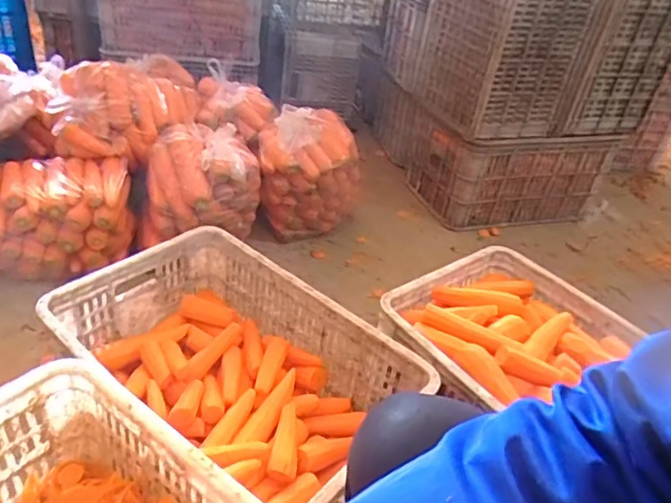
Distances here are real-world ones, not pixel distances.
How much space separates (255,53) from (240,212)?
3.123ft

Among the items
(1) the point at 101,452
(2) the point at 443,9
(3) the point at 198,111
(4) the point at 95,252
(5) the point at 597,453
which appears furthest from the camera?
(2) the point at 443,9

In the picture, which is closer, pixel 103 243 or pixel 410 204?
pixel 103 243

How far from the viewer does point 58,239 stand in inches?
46.99

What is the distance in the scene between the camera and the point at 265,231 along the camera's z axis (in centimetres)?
150.5

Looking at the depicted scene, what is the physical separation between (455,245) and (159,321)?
0.909 meters

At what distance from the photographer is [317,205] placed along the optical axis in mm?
1435

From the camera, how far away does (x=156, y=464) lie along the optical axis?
0.634m

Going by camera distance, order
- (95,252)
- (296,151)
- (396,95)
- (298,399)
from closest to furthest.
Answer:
(298,399) → (95,252) → (296,151) → (396,95)

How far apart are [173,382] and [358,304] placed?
573 millimetres

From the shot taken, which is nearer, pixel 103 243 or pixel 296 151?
pixel 103 243

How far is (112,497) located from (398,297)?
50.6 centimetres

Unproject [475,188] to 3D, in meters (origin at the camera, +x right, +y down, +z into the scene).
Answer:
(0.395, -0.179, 1.624)

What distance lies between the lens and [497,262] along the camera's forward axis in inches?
43.10

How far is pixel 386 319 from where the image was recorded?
891mm

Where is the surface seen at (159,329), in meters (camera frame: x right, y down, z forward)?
(-0.314, 0.140, 0.984)

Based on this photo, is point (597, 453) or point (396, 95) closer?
point (597, 453)

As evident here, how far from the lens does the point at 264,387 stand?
3.008ft

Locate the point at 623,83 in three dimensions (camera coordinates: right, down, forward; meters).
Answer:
(0.746, -0.437, 1.509)

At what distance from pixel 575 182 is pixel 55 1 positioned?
6.652 feet

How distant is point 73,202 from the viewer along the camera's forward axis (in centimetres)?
118.1

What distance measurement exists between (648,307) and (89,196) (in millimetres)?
1413

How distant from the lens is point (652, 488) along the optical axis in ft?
1.006
